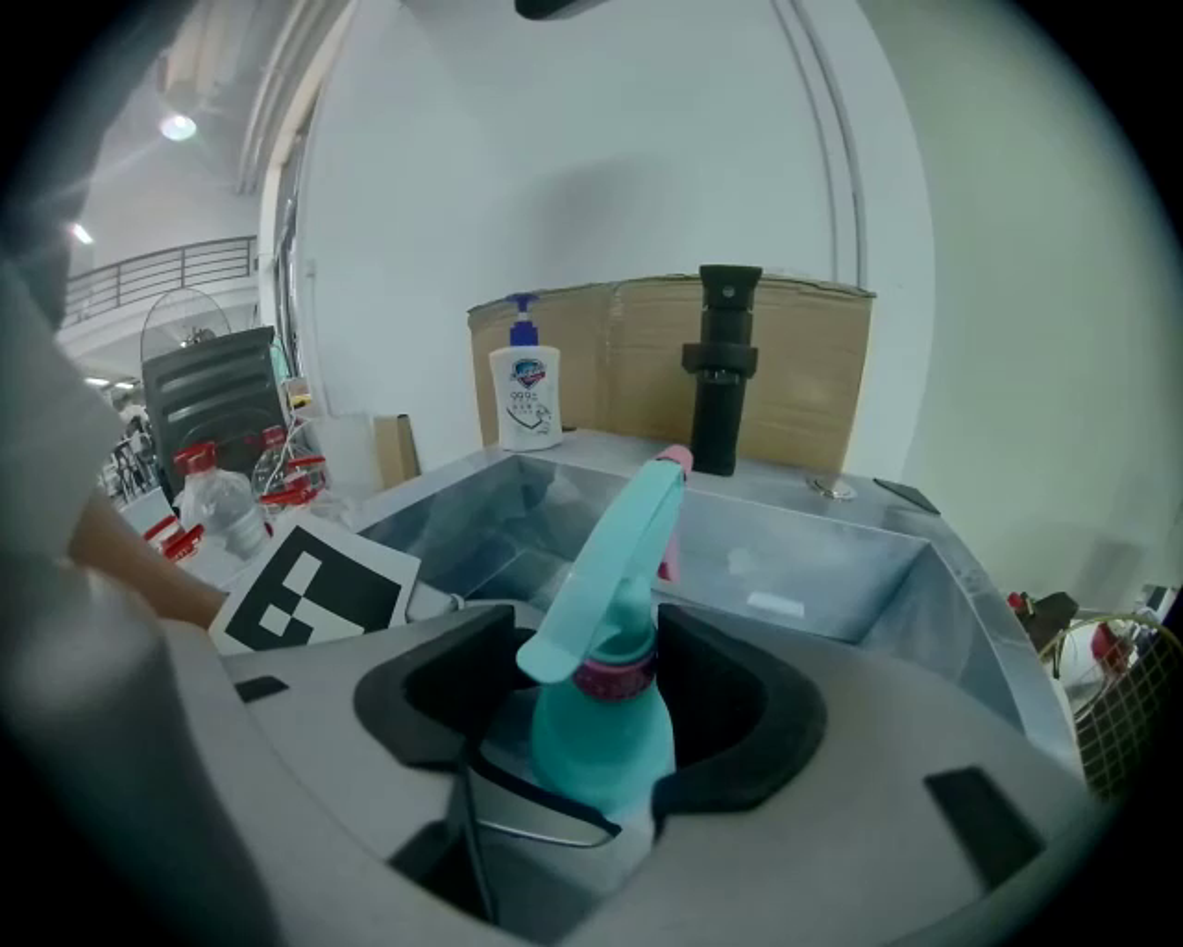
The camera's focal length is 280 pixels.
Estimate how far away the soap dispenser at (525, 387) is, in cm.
31.3
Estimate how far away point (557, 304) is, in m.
0.384
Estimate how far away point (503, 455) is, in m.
0.309
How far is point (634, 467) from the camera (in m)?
0.280
